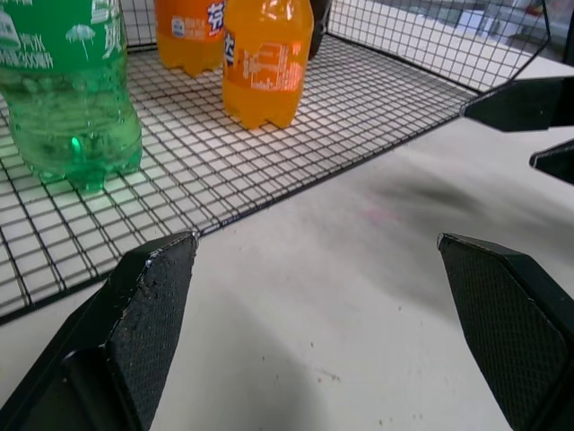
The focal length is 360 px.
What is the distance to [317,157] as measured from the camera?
0.254 m

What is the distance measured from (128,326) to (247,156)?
19.1 cm

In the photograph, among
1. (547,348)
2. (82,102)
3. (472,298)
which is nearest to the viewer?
(547,348)

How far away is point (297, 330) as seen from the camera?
14.6 cm

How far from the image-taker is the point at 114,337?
58mm

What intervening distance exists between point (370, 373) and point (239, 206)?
111 millimetres

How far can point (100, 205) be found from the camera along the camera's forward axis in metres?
0.189

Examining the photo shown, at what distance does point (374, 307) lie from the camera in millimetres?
161

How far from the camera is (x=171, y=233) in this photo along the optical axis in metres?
0.180

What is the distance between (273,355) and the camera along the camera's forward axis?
13.7 cm

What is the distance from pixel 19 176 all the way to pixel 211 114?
0.138m

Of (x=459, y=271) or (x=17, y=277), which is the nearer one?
(x=459, y=271)

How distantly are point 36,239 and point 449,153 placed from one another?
11.20 inches

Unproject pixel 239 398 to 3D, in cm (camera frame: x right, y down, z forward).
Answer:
(-1.7, 6.4, 12.3)

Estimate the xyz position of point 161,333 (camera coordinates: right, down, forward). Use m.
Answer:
(-0.027, 0.026, 0.076)

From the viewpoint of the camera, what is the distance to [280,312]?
0.499 ft

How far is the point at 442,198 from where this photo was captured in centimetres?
23.5

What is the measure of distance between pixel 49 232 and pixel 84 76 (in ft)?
0.247

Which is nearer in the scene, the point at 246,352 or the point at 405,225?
the point at 246,352

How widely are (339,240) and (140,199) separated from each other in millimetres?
112

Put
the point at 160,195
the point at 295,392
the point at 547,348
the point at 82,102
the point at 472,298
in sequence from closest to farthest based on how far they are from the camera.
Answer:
the point at 547,348, the point at 472,298, the point at 295,392, the point at 82,102, the point at 160,195

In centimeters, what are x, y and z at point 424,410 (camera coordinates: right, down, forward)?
(5.0, 7.2, 12.8)
